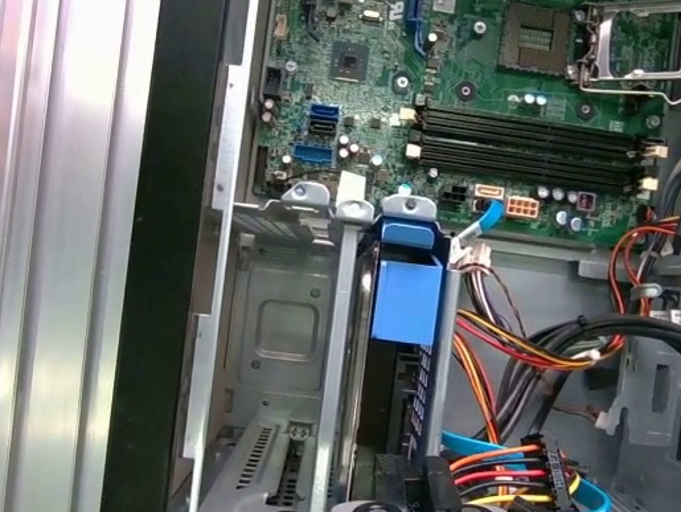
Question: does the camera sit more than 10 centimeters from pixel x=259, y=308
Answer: yep

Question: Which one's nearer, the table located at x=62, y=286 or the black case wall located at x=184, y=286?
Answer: the black case wall

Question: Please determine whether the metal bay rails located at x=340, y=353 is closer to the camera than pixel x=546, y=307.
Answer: yep

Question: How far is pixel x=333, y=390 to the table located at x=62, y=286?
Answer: approx. 23.5 centimeters

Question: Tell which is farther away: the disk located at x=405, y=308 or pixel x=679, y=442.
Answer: pixel x=679, y=442

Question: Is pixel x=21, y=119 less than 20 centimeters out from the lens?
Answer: nope

